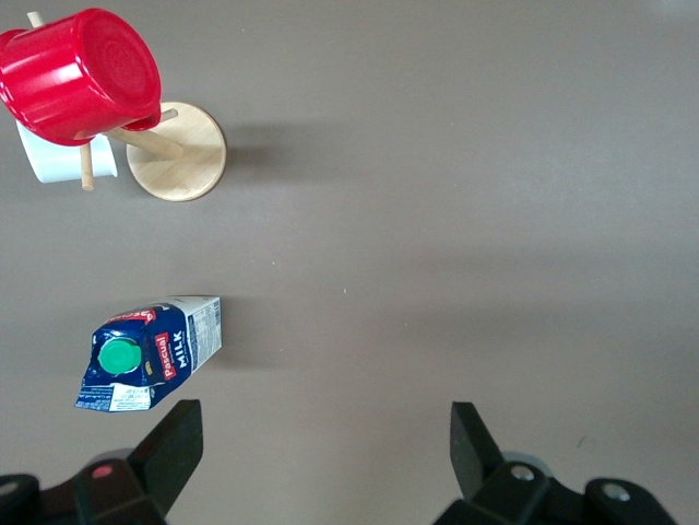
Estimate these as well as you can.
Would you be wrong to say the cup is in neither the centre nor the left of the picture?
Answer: Yes.
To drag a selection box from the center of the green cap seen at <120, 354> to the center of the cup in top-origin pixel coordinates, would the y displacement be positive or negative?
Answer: Negative.
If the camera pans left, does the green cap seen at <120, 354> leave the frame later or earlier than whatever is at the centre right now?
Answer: Later.
